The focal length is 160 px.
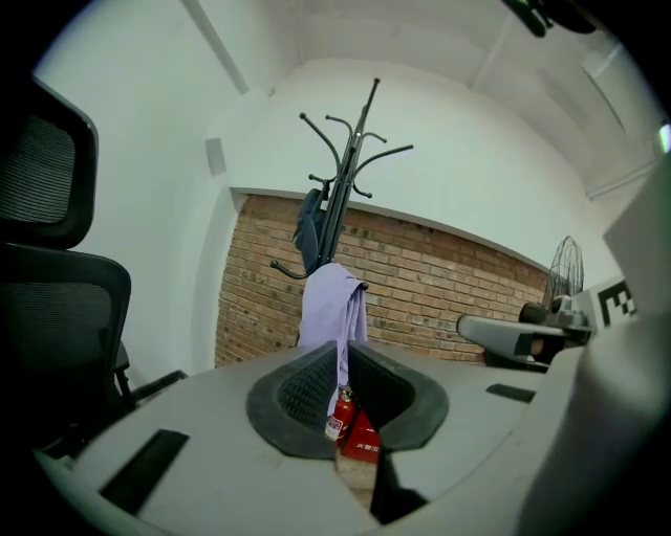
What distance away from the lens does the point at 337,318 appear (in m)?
0.360

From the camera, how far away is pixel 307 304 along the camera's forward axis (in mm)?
378

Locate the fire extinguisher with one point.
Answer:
[338, 414]

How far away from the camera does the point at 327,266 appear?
418 millimetres

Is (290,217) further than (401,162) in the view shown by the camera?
Yes

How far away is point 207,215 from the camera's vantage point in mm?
765

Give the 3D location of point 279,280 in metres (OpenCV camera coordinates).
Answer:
(-0.342, 0.079, 0.894)

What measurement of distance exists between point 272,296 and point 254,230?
442mm

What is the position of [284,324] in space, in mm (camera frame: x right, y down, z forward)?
(-310, 336, 869)

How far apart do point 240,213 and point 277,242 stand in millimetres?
384

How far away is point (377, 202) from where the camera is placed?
0.724m

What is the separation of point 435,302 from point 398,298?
0.219 m

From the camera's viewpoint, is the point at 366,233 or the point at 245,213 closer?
the point at 366,233

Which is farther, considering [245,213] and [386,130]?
[245,213]

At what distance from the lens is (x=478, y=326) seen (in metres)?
0.136

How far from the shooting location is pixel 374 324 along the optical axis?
2.693 feet

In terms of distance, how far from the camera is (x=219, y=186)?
780 mm

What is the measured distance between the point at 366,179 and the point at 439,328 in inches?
35.76
